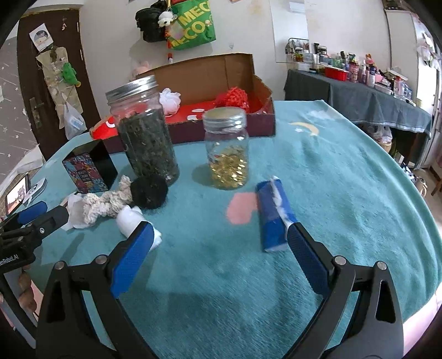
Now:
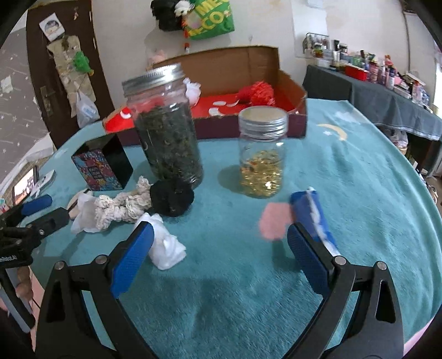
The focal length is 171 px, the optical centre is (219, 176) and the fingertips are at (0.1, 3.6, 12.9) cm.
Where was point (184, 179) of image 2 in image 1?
[161, 176]
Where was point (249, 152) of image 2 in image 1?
[217, 149]
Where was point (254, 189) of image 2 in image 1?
[222, 181]
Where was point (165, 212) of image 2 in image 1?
[143, 203]
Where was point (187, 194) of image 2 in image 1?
[163, 188]
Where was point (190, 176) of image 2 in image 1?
[166, 173]
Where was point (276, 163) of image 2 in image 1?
[241, 156]
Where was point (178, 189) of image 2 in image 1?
[153, 183]
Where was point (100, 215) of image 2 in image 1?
[88, 210]
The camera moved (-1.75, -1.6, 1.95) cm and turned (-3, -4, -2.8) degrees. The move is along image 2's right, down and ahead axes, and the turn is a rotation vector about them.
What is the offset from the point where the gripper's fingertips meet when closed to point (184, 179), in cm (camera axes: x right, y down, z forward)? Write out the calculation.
In image 1: (161, 176)
Lens distortion: small
Corrected for the turn = (161, 176) rotated by (3, 4, 2.8) degrees = (174, 165)
Parallax in y = 165 - 179 = -14 px
Pixels from centre = 165 - 176 = -11 px
Depth = (focal length × move down - pixels from centre × move ahead) / parallax = (171 × (-1.6) - (-11) × 1.95) / (-14) = (-273.6 - (-21.45)) / (-14) = -252.15 / (-14) = 18.0 cm
Right of the camera = (x - centre x) × depth / focal length = (184 - 219) × 18.0 / 171 = -3.7 cm
Down from the camera = (y - centre y) × depth / focal length = (179 - 176) × 18.0 / 171 = 0.3 cm
From the fingertips = (right, down, depth) - fingertips = (-3.7, 0.3, 18.0) - (0.1, 3.6, 12.9) = (-3.8, -3.3, 5.1) cm
Between the fingers? no
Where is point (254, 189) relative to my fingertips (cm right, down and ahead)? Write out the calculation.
In image 1: (222, 181)
Lens distortion: small
Corrected for the turn = (222, 181) rotated by (3, 4, 2.8) degrees = (234, 172)
Parallax in x = 234 - 254 = -20 px
Pixels from centre = 234 - 219 = 15 px
Depth = (focal length × move right - pixels from centre × move ahead) / parallax = (171 × (-1.75) - 15 × 1.95) / (-20) = (-299.25 - 29.25) / (-20) = -328.5 / (-20) = 16.4 cm
Right of the camera = (x - centre x) × depth / focal length = (254 - 219) × 16.4 / 171 = 3.4 cm
Down from the camera = (y - centre y) × depth / focal length = (189 - 176) × 16.4 / 171 = 1.2 cm
From the fingertips = (right, down, depth) - fingertips = (3.4, 1.2, 16.4) - (0.1, 3.6, 12.9) = (3.3, -2.4, 3.5) cm
Between the fingers? no
